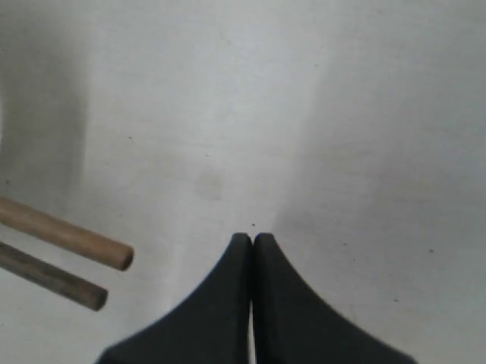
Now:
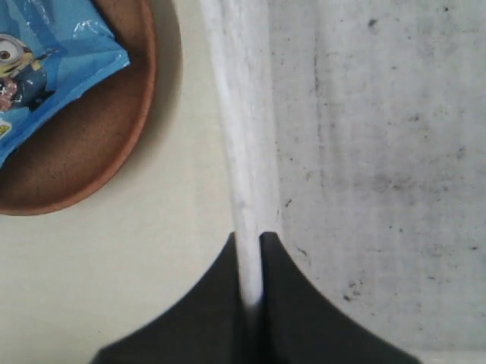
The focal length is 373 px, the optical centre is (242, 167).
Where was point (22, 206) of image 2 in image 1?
out of view
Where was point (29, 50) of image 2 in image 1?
out of view
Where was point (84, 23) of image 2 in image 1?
out of view
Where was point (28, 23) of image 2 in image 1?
out of view
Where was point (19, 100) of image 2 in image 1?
out of view
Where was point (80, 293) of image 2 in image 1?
out of view
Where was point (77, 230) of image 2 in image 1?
out of view
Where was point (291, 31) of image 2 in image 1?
out of view
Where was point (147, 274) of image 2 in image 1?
out of view
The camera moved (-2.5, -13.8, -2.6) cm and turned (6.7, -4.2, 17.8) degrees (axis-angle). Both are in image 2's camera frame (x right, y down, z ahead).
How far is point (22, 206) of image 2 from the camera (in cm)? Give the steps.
In image 1: out of view, so can't triangulate
Estimated depth ≈ 17.6 cm
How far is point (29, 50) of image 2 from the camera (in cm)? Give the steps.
In image 1: out of view, so can't triangulate
Estimated depth ≈ 15.1 cm
